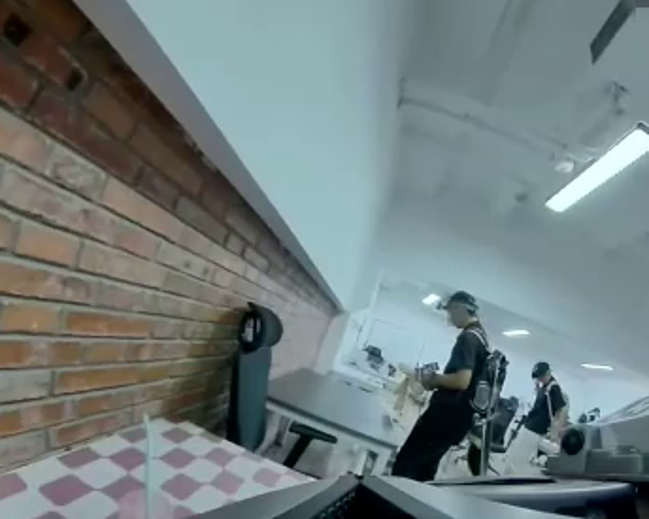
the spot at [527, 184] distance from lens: 233 centimetres
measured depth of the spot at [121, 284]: 54 centimetres
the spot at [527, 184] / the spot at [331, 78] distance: 236 centimetres
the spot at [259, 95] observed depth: 57 centimetres
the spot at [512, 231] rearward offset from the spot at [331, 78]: 213 centimetres
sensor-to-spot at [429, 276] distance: 314 centimetres
